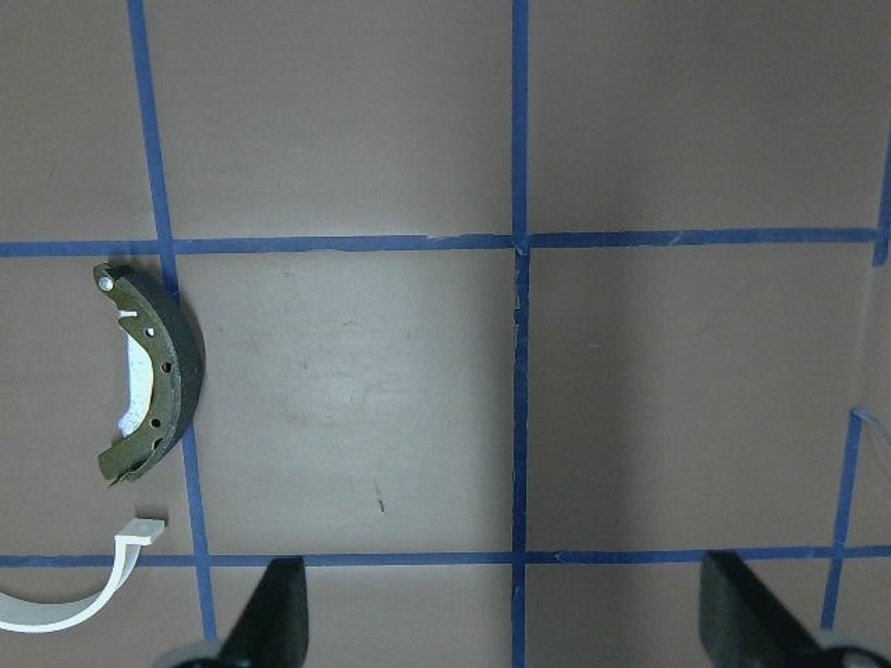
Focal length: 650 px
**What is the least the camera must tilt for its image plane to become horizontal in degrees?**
13

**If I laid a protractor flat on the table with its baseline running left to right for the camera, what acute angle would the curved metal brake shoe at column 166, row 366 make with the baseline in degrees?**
84

